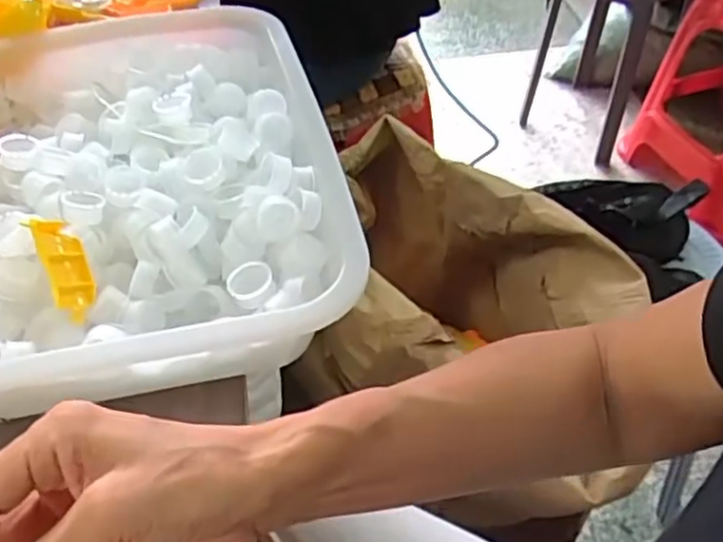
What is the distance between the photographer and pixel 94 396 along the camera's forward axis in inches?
18.17

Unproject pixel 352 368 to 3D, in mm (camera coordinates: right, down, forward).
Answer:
(-12, 98, 746)

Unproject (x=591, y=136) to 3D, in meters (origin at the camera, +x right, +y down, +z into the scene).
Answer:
(0.526, -0.314, 1.754)

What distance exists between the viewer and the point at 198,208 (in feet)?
1.643

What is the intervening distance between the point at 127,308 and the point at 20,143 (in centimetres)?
18.0

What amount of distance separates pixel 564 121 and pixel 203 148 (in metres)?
1.409

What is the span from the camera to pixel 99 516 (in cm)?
24.1

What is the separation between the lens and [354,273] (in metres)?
0.430

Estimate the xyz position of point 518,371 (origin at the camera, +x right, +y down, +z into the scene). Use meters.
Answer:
(0.073, 0.047, 0.356)

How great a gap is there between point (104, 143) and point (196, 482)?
377 mm

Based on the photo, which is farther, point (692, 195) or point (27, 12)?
point (692, 195)

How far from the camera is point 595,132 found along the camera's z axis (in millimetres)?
1771

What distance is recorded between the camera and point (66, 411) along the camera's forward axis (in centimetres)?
26.5

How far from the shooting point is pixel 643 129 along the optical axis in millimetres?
1605

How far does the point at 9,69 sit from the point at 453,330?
0.607m

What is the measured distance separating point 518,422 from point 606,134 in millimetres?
1484

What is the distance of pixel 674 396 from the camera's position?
0.339 metres

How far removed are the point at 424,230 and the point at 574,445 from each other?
580mm

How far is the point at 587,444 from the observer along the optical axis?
1.224 ft

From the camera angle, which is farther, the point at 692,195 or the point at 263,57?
the point at 692,195
